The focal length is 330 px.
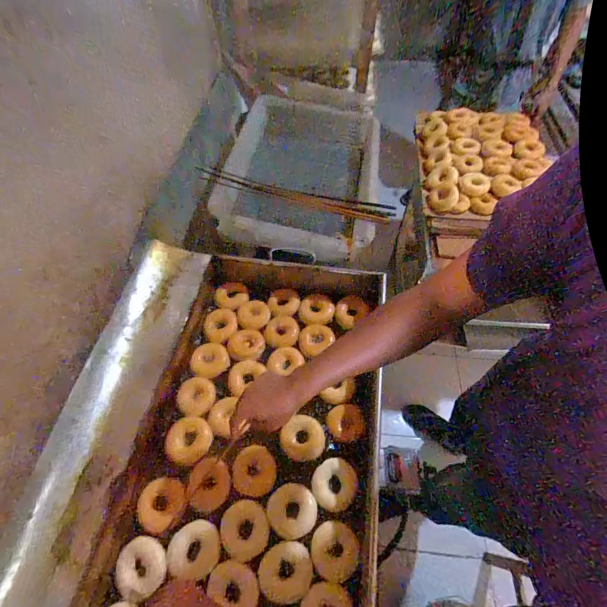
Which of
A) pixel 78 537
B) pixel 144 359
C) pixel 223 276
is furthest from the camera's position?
pixel 223 276

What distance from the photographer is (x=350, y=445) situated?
74.2 centimetres

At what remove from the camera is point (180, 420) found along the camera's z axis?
2.499 feet

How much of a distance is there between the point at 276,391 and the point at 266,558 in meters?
0.326

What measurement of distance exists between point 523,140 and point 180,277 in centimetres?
116.0

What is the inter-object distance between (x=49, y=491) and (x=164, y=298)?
1.413ft

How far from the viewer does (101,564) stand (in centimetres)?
60.2

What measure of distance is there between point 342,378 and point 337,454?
0.173 meters

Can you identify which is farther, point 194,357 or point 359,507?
point 194,357

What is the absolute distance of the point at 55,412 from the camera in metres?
0.613

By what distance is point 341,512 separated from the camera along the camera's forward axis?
66.8 cm

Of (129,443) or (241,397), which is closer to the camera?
(129,443)

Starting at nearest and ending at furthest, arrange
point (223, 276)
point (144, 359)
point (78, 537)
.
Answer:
point (78, 537) < point (144, 359) < point (223, 276)

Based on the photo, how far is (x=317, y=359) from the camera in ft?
2.757

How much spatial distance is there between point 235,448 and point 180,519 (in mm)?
165

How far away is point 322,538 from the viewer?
2.129 ft

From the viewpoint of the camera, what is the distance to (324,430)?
0.761 meters

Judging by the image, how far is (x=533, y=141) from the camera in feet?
3.511

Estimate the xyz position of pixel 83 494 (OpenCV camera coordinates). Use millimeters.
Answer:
(-409, 356, 616)

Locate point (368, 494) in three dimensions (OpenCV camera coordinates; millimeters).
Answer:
(133, 394, 682)

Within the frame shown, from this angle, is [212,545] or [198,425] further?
[198,425]

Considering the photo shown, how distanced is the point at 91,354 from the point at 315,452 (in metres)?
0.516

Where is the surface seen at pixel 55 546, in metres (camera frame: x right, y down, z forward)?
(-0.427, 0.418, 0.570)
